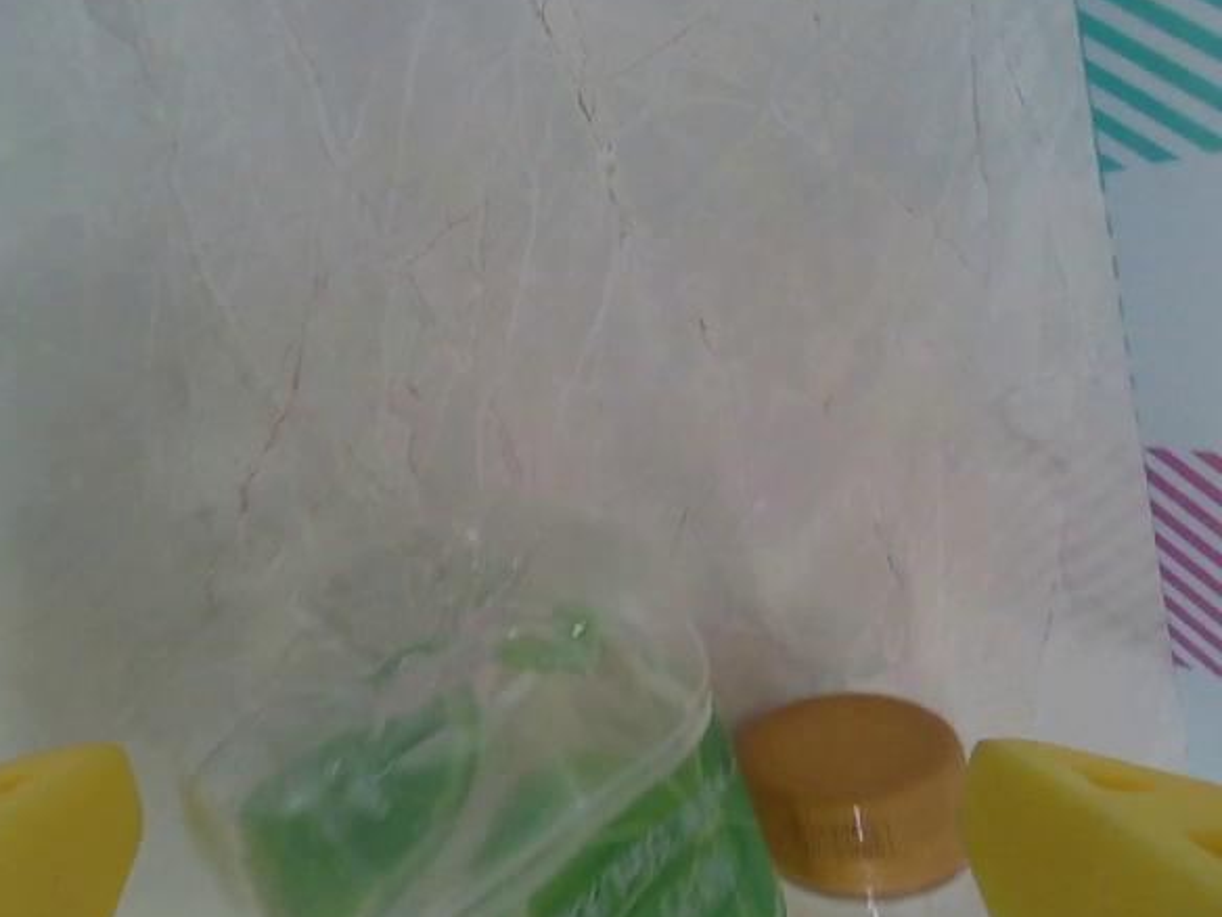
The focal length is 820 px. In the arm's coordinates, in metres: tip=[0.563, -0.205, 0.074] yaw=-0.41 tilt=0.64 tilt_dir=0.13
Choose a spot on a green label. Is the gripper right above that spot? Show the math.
Green label: at (670, 892)
Spot straight below the gripper: (547, 786)
Gap right in the picture ~ 0.009 m
Gap up in the picture ~ -0.010 m
Picture right, in the arm's axes = (cos(yaw), sin(yaw)) = (cos(-0.41), sin(-0.41)) = (0.917, -0.399)
Picture up, in the arm's axes = (-sin(yaw), cos(yaw)) = (0.399, 0.917)
Move = gap right * picture right + gap up * picture up = 0.009 * (0.917, -0.399) + (-0.010) * (0.399, 0.917) = (0.004, -0.013) m
Target = tip + move = (0.563, -0.205) + (0.004, -0.013) = (0.567, -0.218) m
Distance to move = sqrt(0.004**2 + (-0.013)**2) = 0.014 m
Lined up (within 0.02 m)? 0.014 < 0.02, so yes
